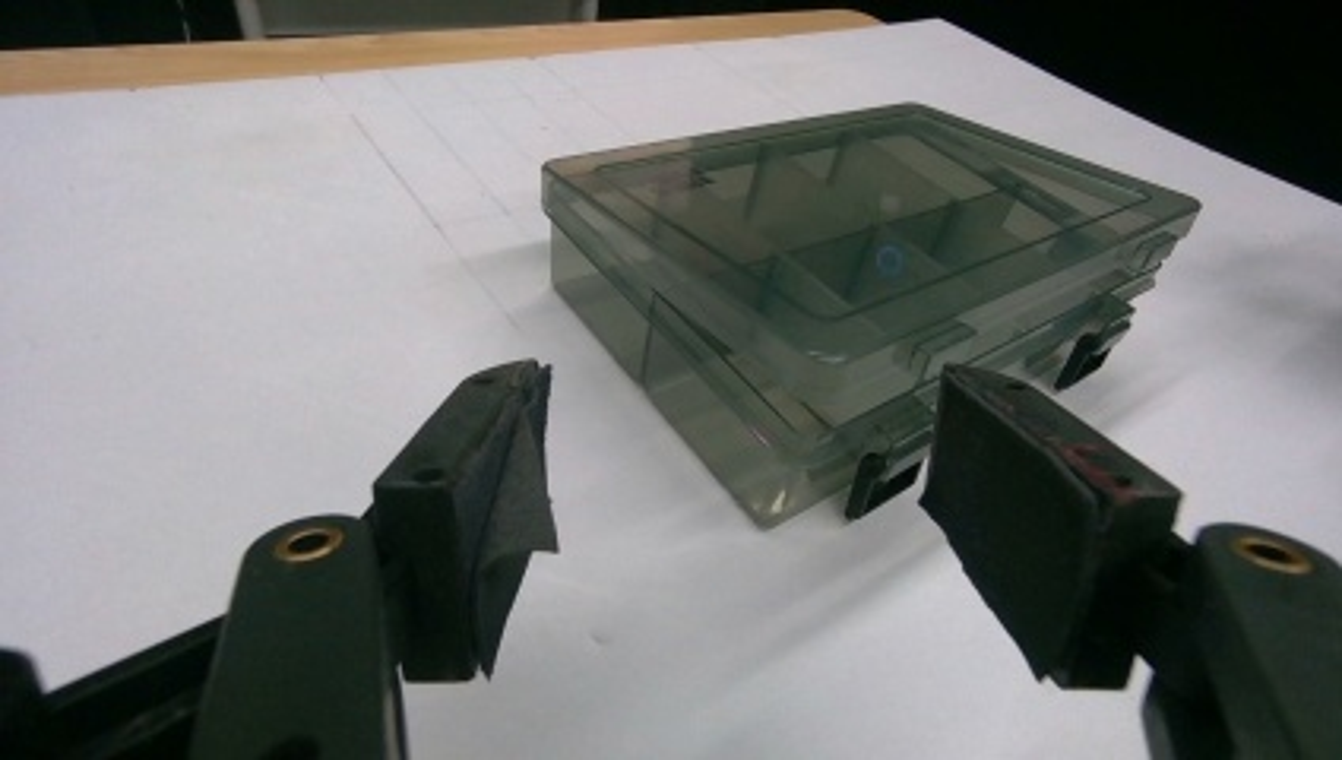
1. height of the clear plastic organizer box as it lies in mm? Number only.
63
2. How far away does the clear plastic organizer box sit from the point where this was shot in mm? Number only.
193
